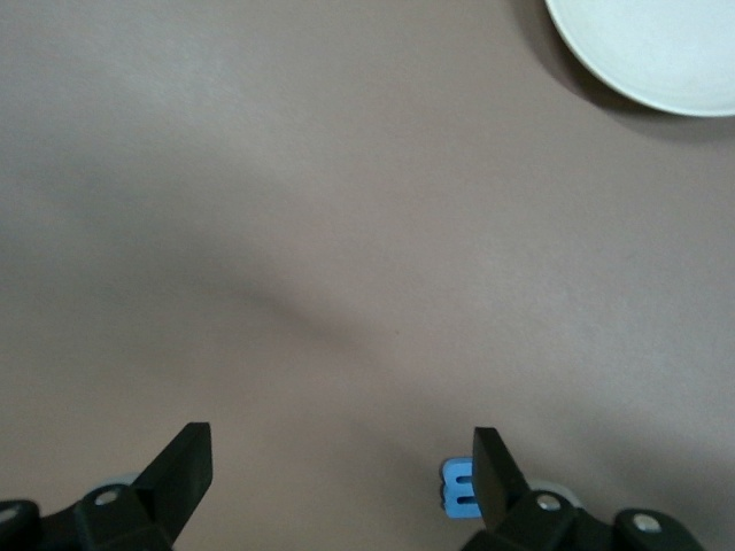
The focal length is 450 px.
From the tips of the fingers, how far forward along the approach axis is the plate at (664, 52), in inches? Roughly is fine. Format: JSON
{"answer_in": 4}
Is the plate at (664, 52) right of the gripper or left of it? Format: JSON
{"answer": "right"}
